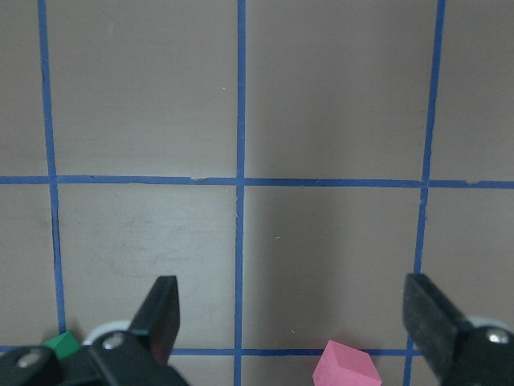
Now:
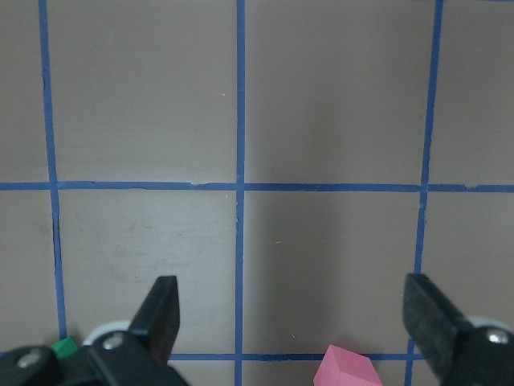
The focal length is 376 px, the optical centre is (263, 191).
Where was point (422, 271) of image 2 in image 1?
[422, 269]
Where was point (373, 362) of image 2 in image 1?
[373, 357]
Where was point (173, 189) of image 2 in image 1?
[173, 183]
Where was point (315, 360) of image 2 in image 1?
[314, 355]
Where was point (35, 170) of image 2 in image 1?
[34, 164]
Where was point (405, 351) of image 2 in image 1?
[404, 347]
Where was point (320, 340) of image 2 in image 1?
[320, 335]
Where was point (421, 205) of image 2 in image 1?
[421, 201]
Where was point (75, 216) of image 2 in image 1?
[75, 211]
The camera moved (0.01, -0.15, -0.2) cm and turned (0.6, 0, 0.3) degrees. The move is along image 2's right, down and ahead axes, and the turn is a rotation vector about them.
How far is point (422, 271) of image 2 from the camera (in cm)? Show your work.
In image 1: (422, 269)
Lens distortion: small
Without the rotation = (422, 269) rotated by (-0.6, 0, -0.3) degrees = (423, 272)
Parallax in x = 423 - 422 = 1 px, too small to triangulate
Estimated depth ≈ 50.6 cm
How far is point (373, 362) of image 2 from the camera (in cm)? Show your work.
In image 1: (373, 357)
Lens distortion: small
Without the rotation = (373, 357) rotated by (-0.6, 0, -0.3) degrees = (374, 361)
Parallax in x = 374 - 373 = 1 px, too small to triangulate
Estimated depth ≈ 52.3 cm
